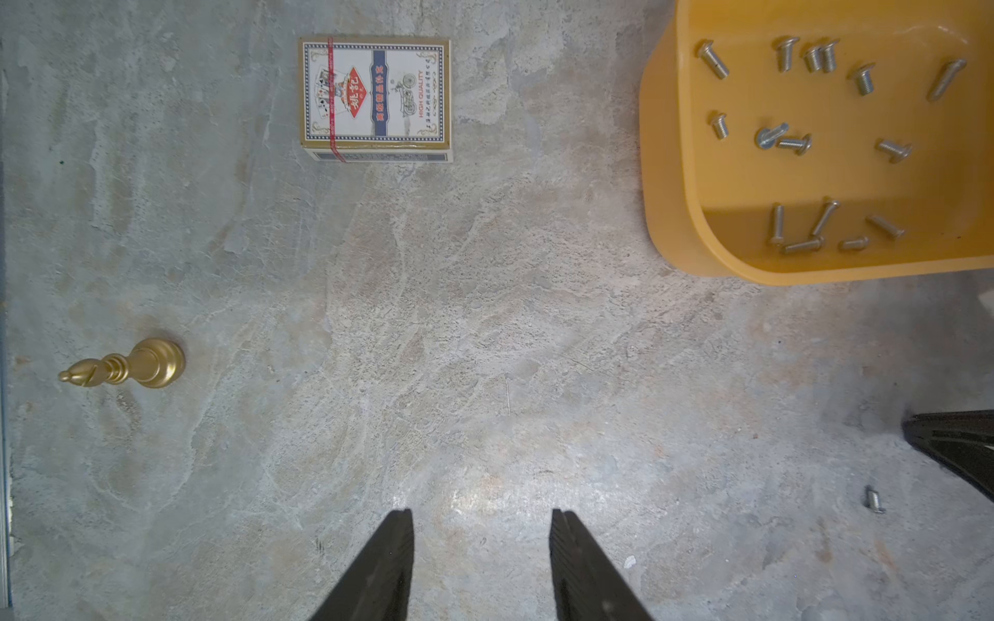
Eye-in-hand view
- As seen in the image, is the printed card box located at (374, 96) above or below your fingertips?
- In the image, the printed card box located at (374, 96) is above the fingertips.
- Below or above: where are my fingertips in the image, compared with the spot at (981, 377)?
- In the image, the fingertips are below the spot at (981, 377).
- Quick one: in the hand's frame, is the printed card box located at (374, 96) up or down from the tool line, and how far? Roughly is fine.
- The gripper should go 11 cm up.
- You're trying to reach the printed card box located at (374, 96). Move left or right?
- Left!
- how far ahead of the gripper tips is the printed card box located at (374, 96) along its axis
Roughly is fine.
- 17 cm more.
